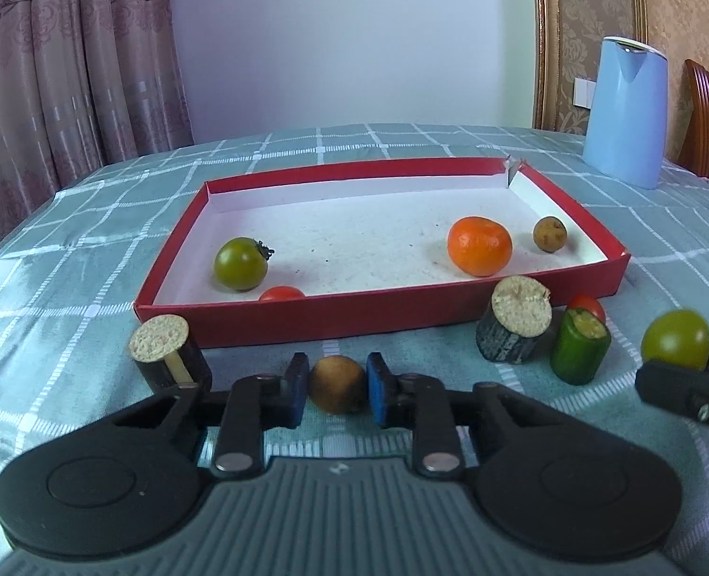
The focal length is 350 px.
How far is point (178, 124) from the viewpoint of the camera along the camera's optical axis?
1114 mm

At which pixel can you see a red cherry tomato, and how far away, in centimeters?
(586,307), 16.8 centimeters

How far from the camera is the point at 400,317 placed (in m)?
0.183

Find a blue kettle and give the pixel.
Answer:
(627,113)

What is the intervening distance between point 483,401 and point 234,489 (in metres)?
0.067

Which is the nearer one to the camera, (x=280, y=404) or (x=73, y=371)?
(x=280, y=404)

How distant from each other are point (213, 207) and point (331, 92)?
0.911 m

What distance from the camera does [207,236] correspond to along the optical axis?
282mm

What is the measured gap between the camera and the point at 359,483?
0.180 feet

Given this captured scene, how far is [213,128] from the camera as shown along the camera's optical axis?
45.20 inches

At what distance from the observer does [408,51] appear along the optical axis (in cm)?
90.7

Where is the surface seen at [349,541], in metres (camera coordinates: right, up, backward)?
(0.000, -0.037, -0.042)

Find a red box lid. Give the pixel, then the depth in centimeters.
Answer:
(300,317), 17.4 centimeters

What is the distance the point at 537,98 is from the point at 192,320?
1.074 m

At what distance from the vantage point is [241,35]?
3.025 feet

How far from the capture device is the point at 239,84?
103.4 centimetres

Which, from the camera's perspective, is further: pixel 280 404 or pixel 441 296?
pixel 441 296

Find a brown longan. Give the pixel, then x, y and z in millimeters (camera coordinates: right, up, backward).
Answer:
(549,234), at (149, 40, -237)

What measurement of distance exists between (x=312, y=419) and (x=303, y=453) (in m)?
0.017

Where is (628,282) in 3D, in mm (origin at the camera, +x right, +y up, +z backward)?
(218, 2, -217)

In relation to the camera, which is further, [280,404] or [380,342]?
[380,342]

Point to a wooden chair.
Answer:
(705, 122)

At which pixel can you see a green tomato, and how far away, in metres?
(240,263), 0.207 metres
